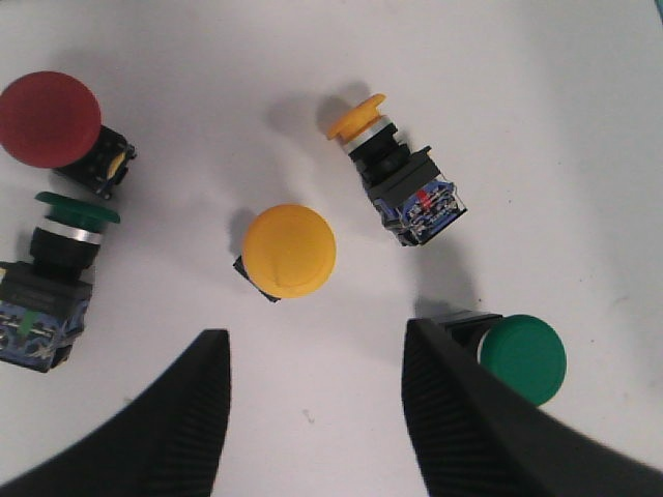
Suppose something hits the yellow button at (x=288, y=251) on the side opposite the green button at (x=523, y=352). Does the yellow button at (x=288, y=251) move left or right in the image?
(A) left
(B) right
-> (B)
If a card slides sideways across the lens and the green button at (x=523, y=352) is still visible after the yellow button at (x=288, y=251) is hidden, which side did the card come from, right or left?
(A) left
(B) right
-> (A)
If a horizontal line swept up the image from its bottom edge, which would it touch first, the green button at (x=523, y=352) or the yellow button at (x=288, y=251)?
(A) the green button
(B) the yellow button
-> (A)
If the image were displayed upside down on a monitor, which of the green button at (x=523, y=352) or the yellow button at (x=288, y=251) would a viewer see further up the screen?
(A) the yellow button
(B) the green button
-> (B)
